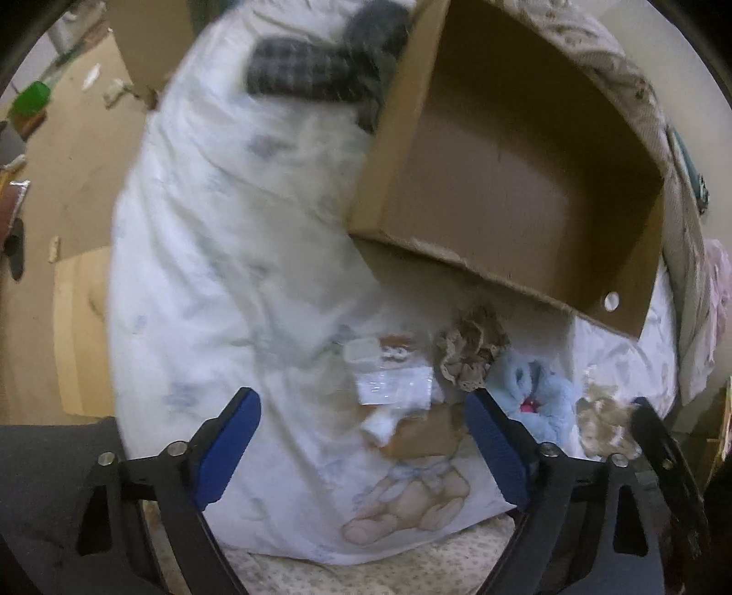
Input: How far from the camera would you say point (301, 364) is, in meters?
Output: 0.177 meters
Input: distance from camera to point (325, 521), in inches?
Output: 6.5 inches
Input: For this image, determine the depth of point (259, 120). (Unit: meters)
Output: 0.183 meters
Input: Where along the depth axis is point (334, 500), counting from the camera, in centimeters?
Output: 16.8 centimeters
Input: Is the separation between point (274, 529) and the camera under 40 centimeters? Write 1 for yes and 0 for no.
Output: 1
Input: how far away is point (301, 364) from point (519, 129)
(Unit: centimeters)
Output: 28.6 centimeters
